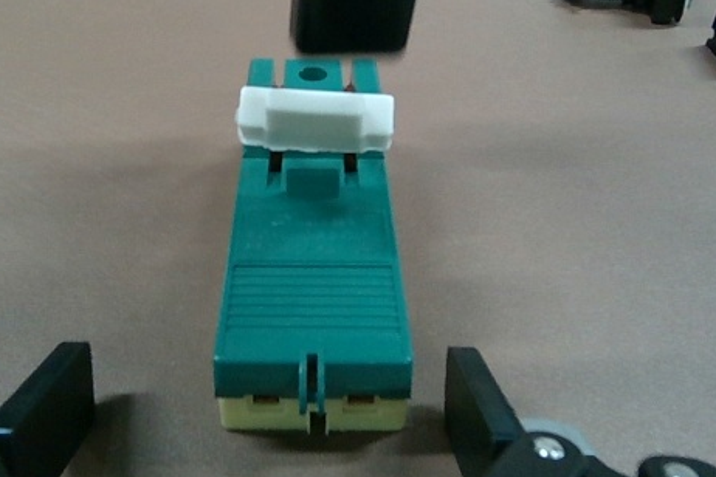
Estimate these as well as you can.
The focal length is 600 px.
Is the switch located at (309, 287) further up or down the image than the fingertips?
Up.
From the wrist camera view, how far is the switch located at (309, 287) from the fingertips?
Around 4 cm.
